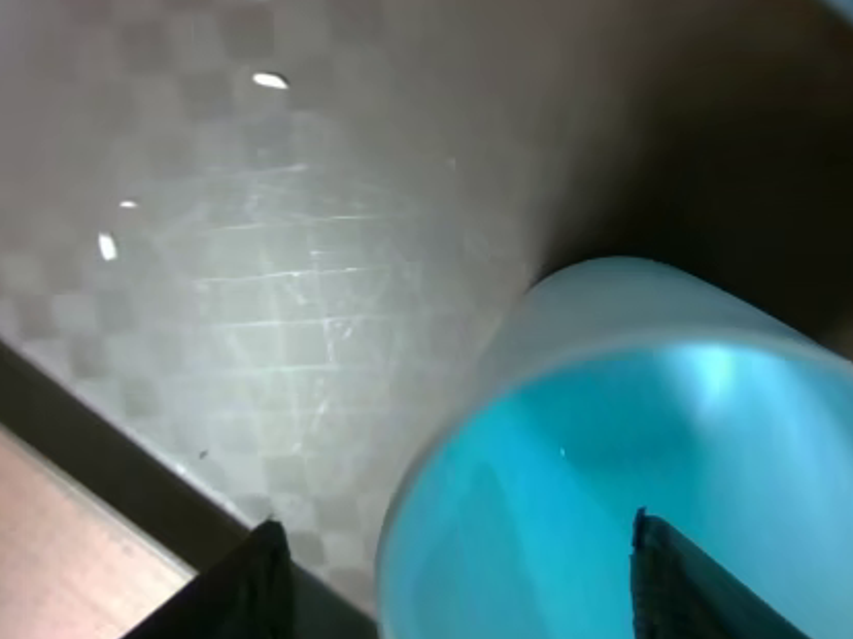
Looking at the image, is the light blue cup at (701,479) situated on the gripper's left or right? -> right
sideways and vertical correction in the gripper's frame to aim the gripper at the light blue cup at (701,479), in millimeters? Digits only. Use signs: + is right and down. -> (59, 24)
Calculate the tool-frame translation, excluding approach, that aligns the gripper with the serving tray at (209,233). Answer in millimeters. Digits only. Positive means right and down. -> (-60, -25)
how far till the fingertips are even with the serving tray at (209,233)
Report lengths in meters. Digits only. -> 0.088
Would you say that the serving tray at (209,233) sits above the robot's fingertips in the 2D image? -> yes
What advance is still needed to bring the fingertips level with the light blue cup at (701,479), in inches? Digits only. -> 2.2
